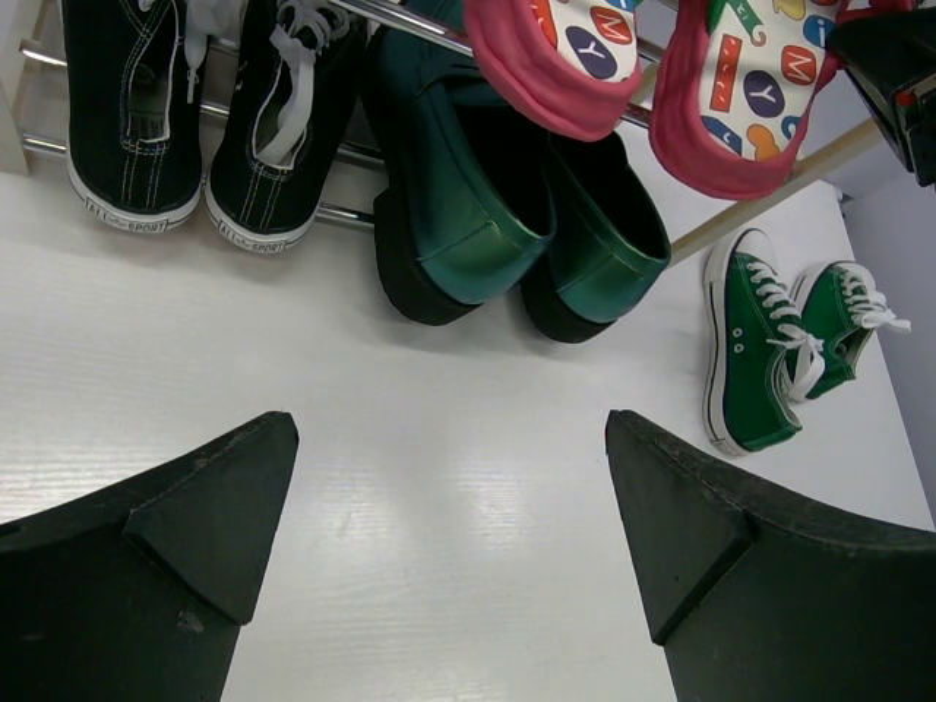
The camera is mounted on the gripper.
fingertips to the chrome rod at 337,215 under 50 centimetres? yep
Does the TCP fall short of the flip-flop at 746,66 after 10 centimetres along its heading? yep
How long is a straight line from the fingertips to the dark teal slip-on at 465,212? Tell me briefly. 20 centimetres away.
Is the flip-flop at 746,66 to the gripper's left or to its right? Answer in a sentence. I'm going with right.
